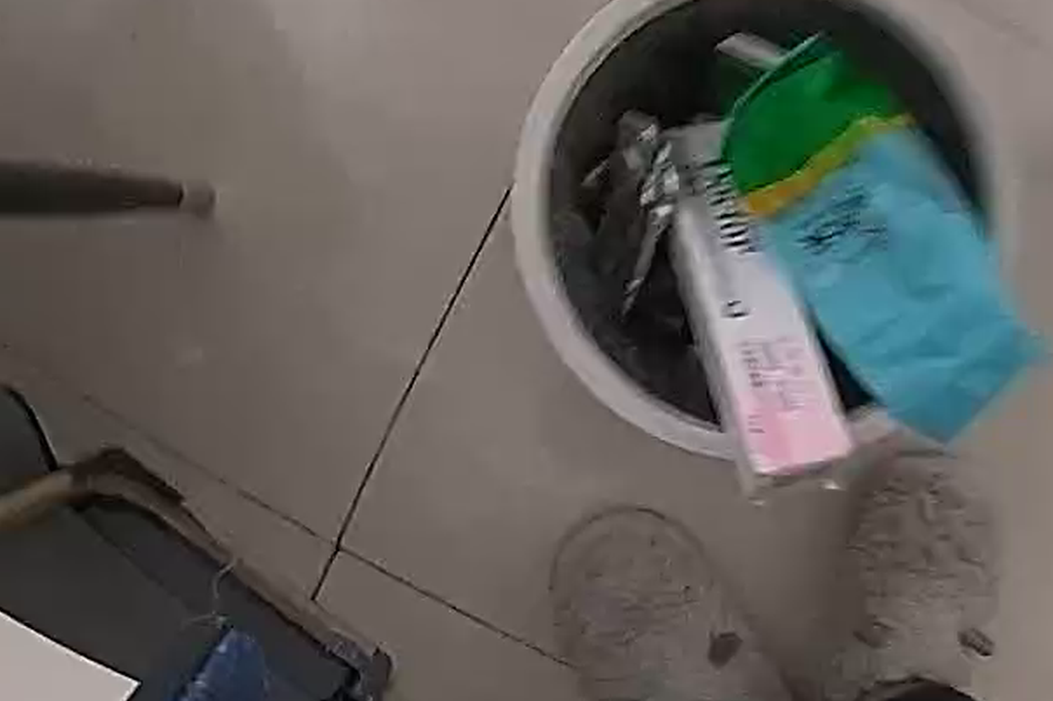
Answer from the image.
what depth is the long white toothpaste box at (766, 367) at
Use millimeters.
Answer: 442
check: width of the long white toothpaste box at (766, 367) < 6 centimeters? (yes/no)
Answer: yes
